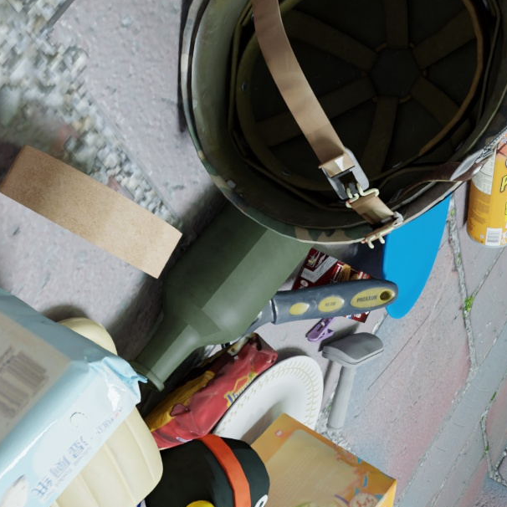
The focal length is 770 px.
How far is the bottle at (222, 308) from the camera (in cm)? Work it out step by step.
Opposite edges: (269, 229), (148, 382)
Actual size ≈ 14.5 cm
Size in the image = √((269 − 148)² + (382 − 229)²) = 195 px
Distance = focal length × actual size / size in the image = 770 × 14.5 / 195 = 57.3 cm
